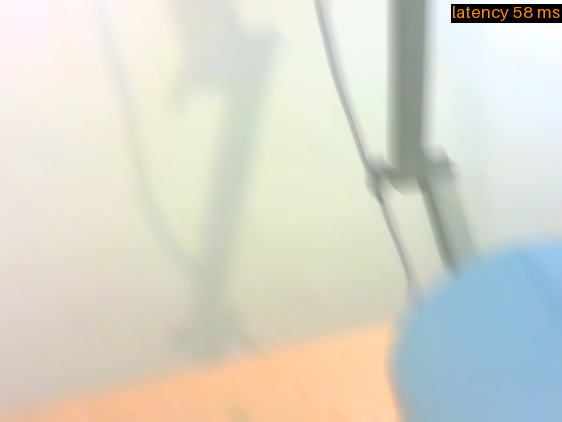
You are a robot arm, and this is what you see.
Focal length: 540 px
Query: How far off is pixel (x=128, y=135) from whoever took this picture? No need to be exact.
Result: Approximately 61 cm.
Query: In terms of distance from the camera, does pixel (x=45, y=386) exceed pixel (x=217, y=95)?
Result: Yes.
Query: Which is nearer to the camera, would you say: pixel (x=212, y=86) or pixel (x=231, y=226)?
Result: Pixel (x=212, y=86) is the nearer one.
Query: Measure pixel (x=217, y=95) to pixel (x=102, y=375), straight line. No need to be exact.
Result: Roughly 42 cm.
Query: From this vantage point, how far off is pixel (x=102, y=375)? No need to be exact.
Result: It's about 75 cm away.
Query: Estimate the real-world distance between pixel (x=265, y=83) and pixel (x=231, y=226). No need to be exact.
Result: Looks like 19 cm.
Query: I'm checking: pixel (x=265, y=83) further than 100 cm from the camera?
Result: No.
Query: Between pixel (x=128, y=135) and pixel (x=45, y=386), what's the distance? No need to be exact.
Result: About 37 cm, straight-line.
